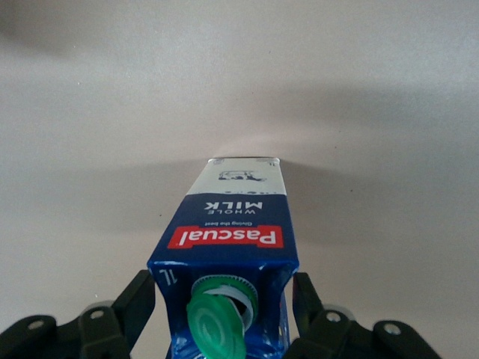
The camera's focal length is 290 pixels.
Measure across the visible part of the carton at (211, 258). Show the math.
Real span ~ 6.7 cm
Edge pixels: (150, 258), (297, 258)
Span in pixels = 297 - 150 = 147 px
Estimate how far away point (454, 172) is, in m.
0.300
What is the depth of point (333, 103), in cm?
28.4
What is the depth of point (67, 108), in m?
0.300
